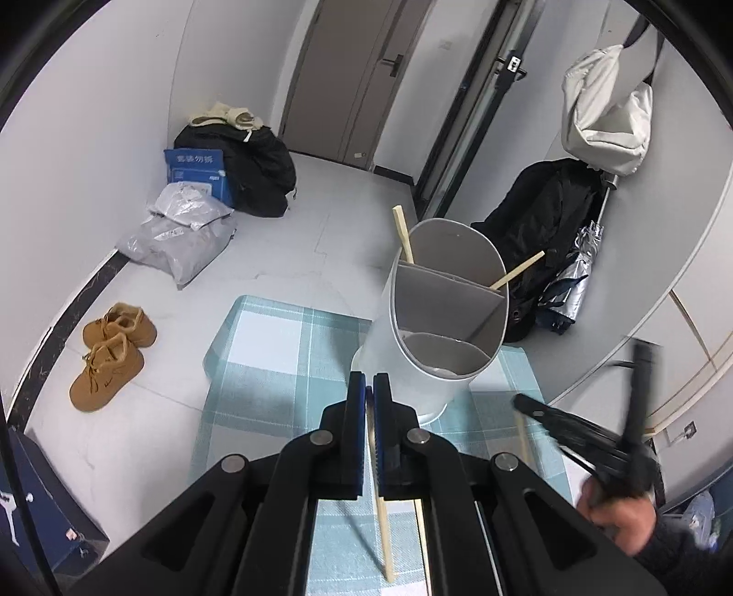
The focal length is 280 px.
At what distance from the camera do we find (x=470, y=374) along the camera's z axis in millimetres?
213

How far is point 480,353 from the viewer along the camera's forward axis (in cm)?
22.2

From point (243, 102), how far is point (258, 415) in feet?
6.155

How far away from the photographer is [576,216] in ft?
1.253

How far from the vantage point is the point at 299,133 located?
2035 mm

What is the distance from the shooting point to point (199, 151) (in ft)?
2.712

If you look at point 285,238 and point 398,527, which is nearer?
point 398,527

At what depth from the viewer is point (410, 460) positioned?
73 mm

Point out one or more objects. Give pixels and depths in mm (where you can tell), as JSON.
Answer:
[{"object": "folded umbrella", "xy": [577, 271], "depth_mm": 393}, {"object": "black coat", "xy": [550, 220], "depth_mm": 391}, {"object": "grey divided utensil holder", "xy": [440, 321], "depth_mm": 256}, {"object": "white bag", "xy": [605, 110]}, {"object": "teal checked mat", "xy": [275, 367], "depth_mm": 282}, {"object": "wooden chopstick", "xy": [383, 527]}]

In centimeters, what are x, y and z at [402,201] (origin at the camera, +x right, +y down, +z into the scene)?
(26.8, -81.6, 195.4)

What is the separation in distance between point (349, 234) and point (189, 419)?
3.596ft

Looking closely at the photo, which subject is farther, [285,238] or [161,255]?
[285,238]

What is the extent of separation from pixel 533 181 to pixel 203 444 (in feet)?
2.263

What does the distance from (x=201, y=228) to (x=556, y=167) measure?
1.071 m

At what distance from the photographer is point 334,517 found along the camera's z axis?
19.4 centimetres

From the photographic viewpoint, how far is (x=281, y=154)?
41.52 inches

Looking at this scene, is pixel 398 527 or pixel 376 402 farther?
pixel 398 527

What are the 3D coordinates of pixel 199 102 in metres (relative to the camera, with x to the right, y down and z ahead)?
(-0.767, -0.963, 0.854)
